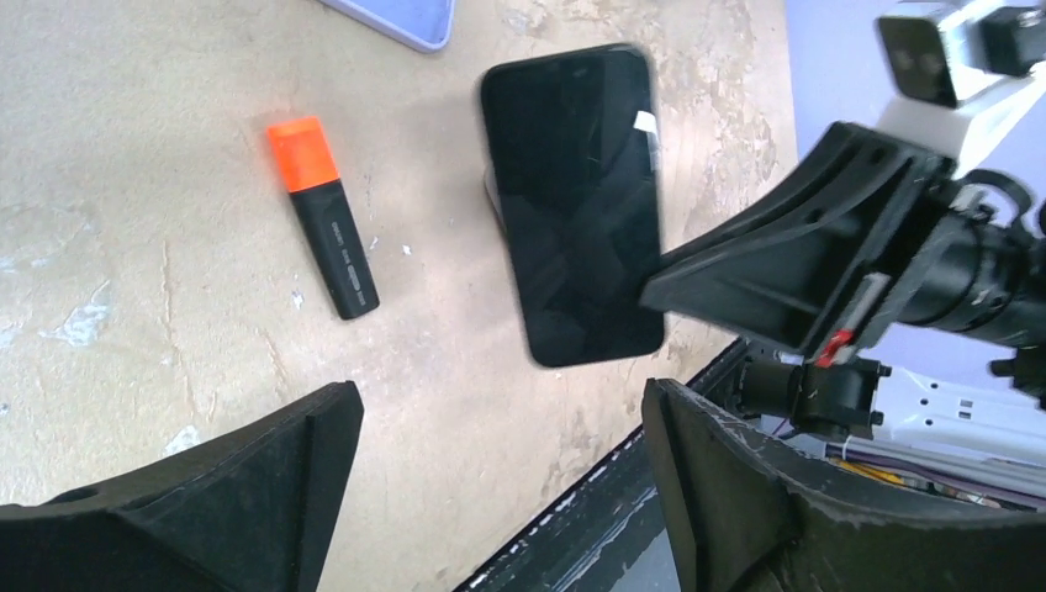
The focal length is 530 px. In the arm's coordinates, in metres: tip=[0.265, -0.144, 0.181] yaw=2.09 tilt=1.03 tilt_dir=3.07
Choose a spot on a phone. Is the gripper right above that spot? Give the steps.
Phone: pixel (564, 101)
Where the gripper would land: (287, 337)
Gap right in the image ≈ 0.058 m
Gap up in the image ≈ 0.099 m
Image right, in the arm's axes = (cos(yaw), sin(yaw)) = (cos(2.09), sin(2.09)) = (-0.496, 0.868)
Image up, in the arm's axes = (-sin(yaw), cos(yaw)) = (-0.868, -0.496)
Move = gap right × image right + gap up × image up = 0.058 × (-0.496, 0.868) + 0.099 × (-0.868, -0.496) = (-0.115, 0.001) m
Target = tip + move = (0.265, -0.144) + (-0.115, 0.001) = (0.150, -0.143) m
Length of the move = √((-0.115)² + 0.001²) = 0.115 m
Lined up (within 0.02 m)? 0.115 ≥ 0.02, so no
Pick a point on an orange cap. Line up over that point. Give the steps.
Orange cap: pixel (295, 138)
Where the gripper would land: (287, 337)
Gap right in the image ≈ -0.001 m
Gap up in the image ≈ 0.099 m
Image right, in the arm's axes = (cos(yaw), sin(yaw)) = (cos(2.09), sin(2.09)) = (-0.496, 0.868)
Image up, in the arm's axes = (-sin(yaw), cos(yaw)) = (-0.868, -0.496)
Move = gap right × image right + gap up × image up = -0.001 × (-0.496, 0.868) + 0.099 × (-0.868, -0.496) = (-0.085, -0.050) m
Target = tip + move = (0.265, -0.144) + (-0.085, -0.050) = (0.180, -0.194) m
Length of the move = √((-0.085)² + (-0.050)²) = 0.099 m
Lined up before the move (within 0.02 m)? 0.099 ≥ 0.02, so no
